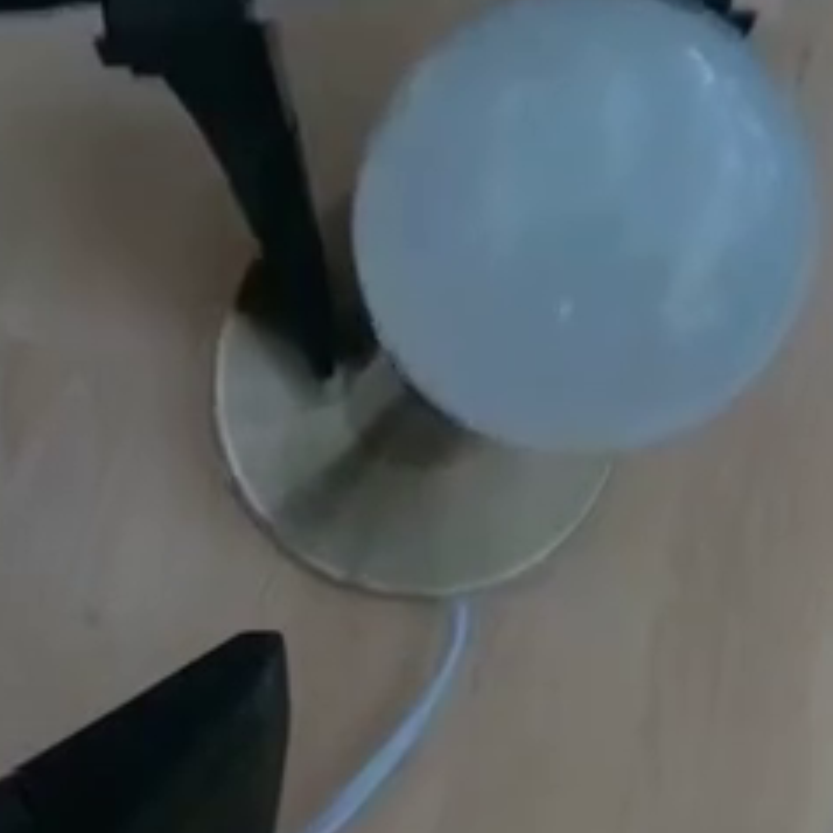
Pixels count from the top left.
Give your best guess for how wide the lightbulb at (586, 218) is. 6.6 cm
